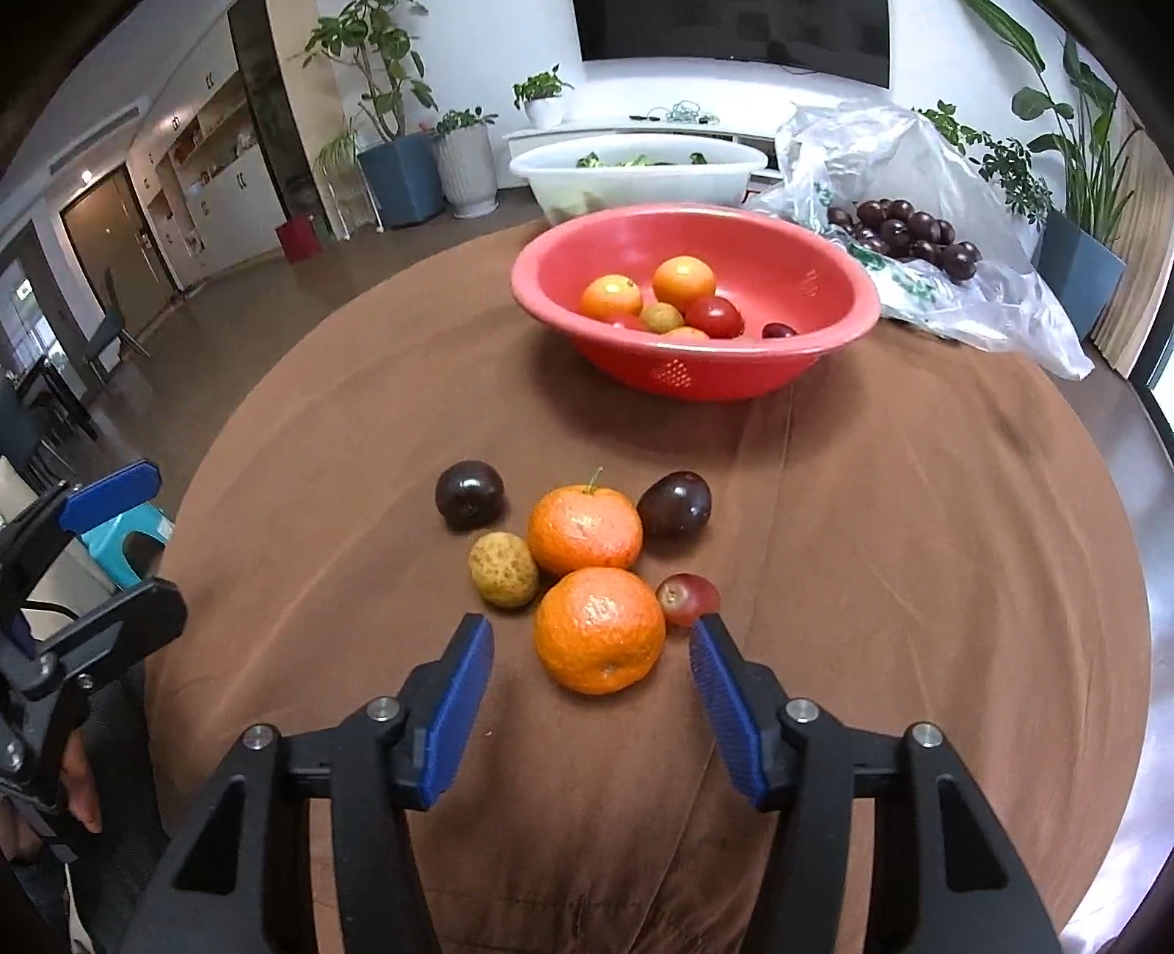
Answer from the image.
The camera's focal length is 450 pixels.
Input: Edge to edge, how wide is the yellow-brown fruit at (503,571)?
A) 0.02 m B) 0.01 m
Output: A
